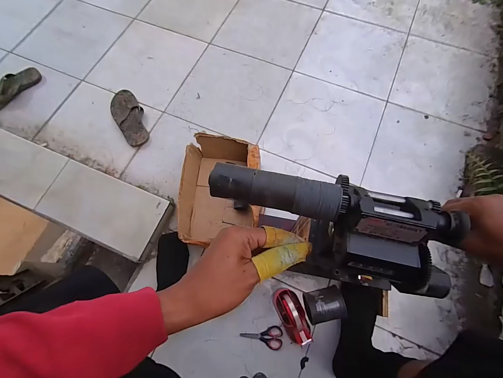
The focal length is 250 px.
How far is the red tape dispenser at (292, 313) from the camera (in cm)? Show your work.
Edge pixels: (279, 288), (306, 344)
Real size across the view ~ 17.6 cm
Apparent size = sqrt((306 - 279)**2 + (344 - 288)**2) = 62 px
Distance = focal length * real size / apparent size = 250 * 17.6 / 62 = 71.0 cm
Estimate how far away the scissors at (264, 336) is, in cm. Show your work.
Edge pixels: (240, 333), (279, 349)
Real size across the view ~ 12.4 cm
Apparent size = sqrt((279 - 240)**2 + (349 - 333)**2) = 42 px
Distance = focal length * real size / apparent size = 250 * 12.4 / 42 = 73.8 cm
